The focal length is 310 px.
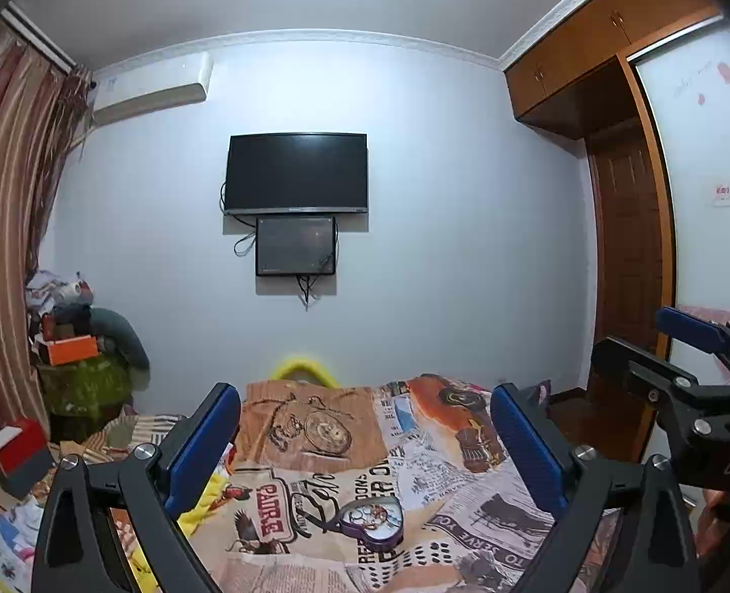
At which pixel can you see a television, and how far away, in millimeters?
(297,174), 1455 millimeters

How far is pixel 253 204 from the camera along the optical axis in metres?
1.43

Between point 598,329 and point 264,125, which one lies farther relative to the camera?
point 598,329

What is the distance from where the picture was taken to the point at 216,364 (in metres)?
1.51

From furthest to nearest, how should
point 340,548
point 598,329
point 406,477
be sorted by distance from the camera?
point 598,329 → point 406,477 → point 340,548

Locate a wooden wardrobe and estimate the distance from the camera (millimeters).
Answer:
(628,296), 1518 millimeters

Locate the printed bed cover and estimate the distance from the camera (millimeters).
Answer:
[444,479], 483 millimeters

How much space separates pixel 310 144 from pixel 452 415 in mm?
1398

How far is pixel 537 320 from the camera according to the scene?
72.36 inches

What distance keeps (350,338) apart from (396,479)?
1.13 meters

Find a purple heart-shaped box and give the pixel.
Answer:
(373, 522)

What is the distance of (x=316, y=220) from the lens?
4.864 feet

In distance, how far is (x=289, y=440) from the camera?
67.3 centimetres

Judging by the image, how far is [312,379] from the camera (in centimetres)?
156.9

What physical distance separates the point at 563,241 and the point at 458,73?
4.525ft

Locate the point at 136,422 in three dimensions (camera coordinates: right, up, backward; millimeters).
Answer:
(-855, -471, -859)

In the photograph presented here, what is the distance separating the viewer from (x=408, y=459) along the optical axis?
579mm

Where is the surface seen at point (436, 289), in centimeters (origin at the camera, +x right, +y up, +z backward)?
(39.8, 4.0, -169.4)

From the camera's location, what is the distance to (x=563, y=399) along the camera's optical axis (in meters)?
1.94

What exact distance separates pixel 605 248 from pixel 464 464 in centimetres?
203.2

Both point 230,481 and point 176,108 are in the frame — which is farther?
point 176,108
